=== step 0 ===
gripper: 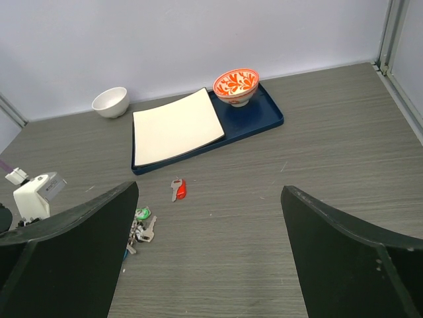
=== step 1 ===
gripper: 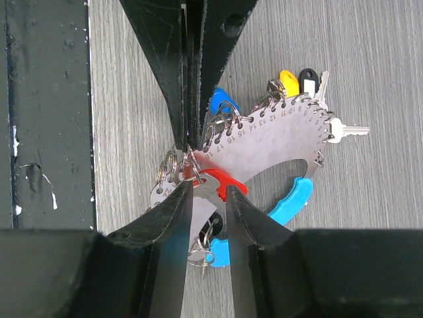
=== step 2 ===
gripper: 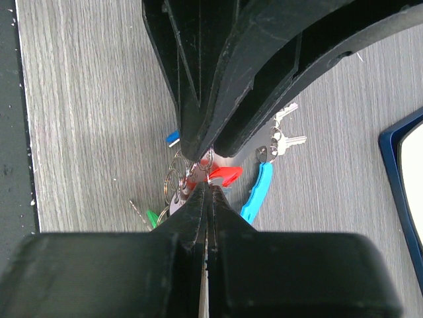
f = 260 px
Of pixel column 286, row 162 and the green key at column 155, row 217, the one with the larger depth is pixel column 286, row 162.
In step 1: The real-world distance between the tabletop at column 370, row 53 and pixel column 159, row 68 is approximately 10.1in.
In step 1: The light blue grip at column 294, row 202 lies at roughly 9.2in from the camera.
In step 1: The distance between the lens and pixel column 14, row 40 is 8.2in.
